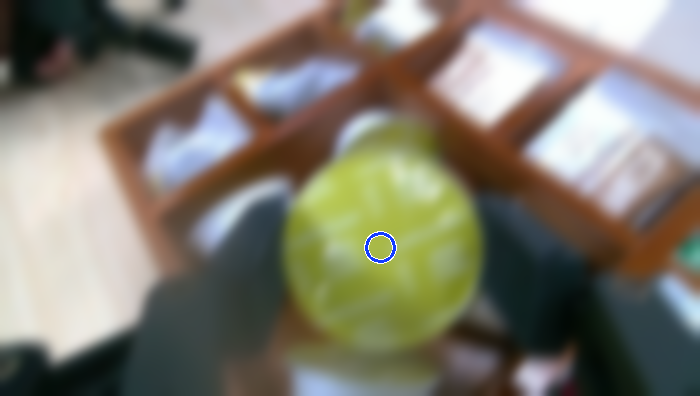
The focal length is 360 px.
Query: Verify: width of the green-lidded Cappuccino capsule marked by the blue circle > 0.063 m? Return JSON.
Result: {"answer": false}
